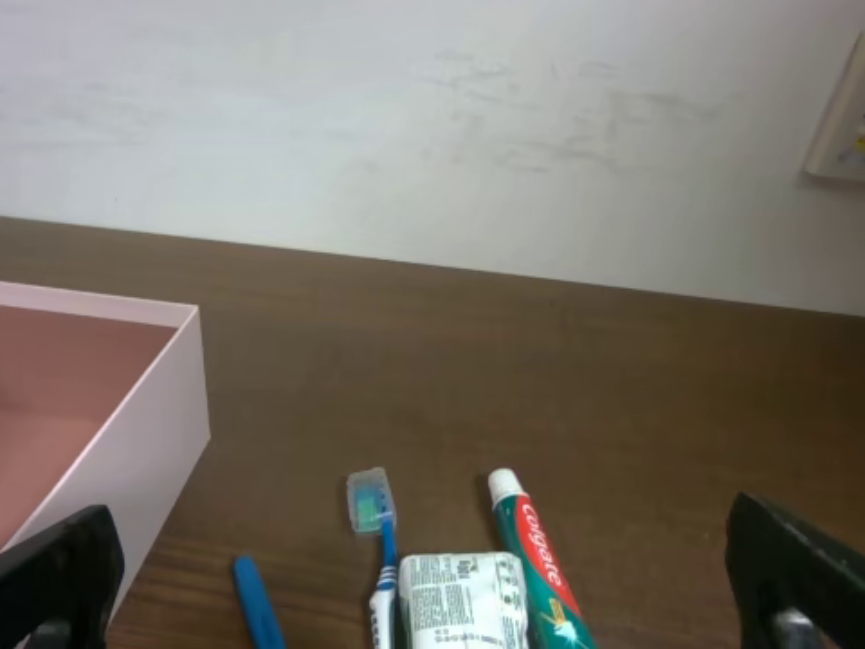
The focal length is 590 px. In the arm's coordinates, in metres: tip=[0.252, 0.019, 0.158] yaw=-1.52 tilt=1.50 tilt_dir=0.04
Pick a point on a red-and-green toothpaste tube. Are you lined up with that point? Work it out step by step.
Red-and-green toothpaste tube: pixel (555, 619)
Going straight down, the gripper lands: below the image
Offset right in the image ≈ 0.083 m
Offset up in the image ≈ 0.094 m
Image right, in the arm's axes = (cos(yaw), sin(yaw)) = (cos(-1.52), sin(-1.52)) = (0.051, -0.999)
Image up, in the arm's axes = (-sin(yaw), cos(yaw)) = (0.999, 0.051)
Move = offset right * image right + offset up * image up = 0.083 * (0.051, -0.999) + 0.094 * (0.999, 0.051) = (0.098, -0.078) m
New position = tip + move = (0.252, 0.019) + (0.098, -0.078) = (0.350, -0.059) m
Length of the move = sqrt(0.098^2 + (-0.078)^2) = 0.125 m
Lined up (within 0.02 m)? 0.125 >= 0.02, so no
